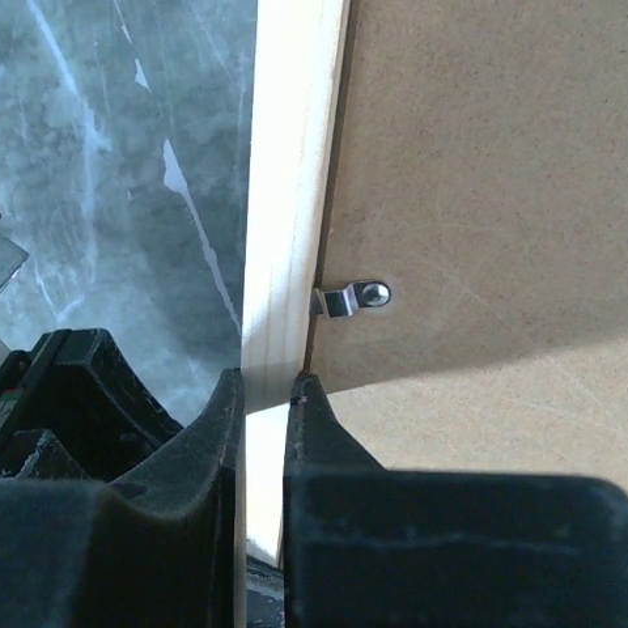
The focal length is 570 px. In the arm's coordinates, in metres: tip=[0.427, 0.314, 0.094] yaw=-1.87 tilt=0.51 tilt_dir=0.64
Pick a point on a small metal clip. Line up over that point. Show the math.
Small metal clip: pixel (335, 304)
Going straight down, the gripper lands at: (280, 382)
Offset right in the image ≈ 0.006 m
Offset up in the image ≈ 0.012 m
Image right, in the arm's axes = (cos(yaw), sin(yaw)) = (cos(-1.87), sin(-1.87)) = (-0.295, -0.956)
Image up, in the arm's axes = (-sin(yaw), cos(yaw)) = (0.956, -0.295)
Move = offset right · image right + offset up · image up = 0.006 · (-0.295, -0.956) + 0.012 · (0.956, -0.295) = (0.010, -0.009) m
New position = tip + move = (0.427, 0.314) + (0.010, -0.009) = (0.437, 0.305) m
Distance to move = √(0.010² + (-0.009)²) = 0.013 m
Already lined up (within 0.02 m)? 0.013 < 0.02, so yes
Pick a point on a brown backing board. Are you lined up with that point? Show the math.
Brown backing board: pixel (590, 203)
Going straight down, the gripper lands at: (280, 382)
Offset right in the image ≈ 0.063 m
Offset up in the image ≈ 0.043 m
Image right, in the arm's axes = (cos(yaw), sin(yaw)) = (cos(-1.87), sin(-1.87)) = (-0.295, -0.956)
Image up, in the arm's axes = (-sin(yaw), cos(yaw)) = (0.956, -0.295)
Move = offset right · image right + offset up · image up = 0.063 · (-0.295, -0.956) + 0.043 · (0.956, -0.295) = (0.023, -0.073) m
New position = tip + move = (0.427, 0.314) + (0.023, -0.073) = (0.450, 0.241) m
Distance to move = √(0.023² + (-0.073)²) = 0.077 m
Lined up (within 0.02 m)? 0.077 ≥ 0.02, so no
